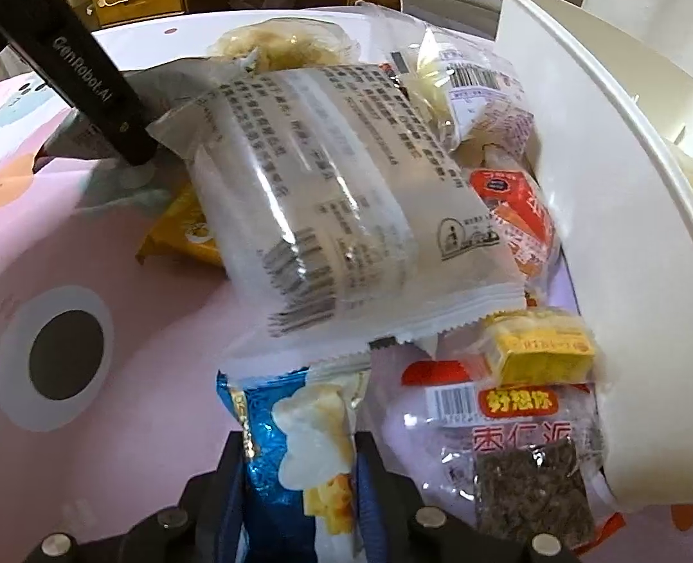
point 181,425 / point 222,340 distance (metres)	0.035
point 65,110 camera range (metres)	0.227
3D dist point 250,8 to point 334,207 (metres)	1.526
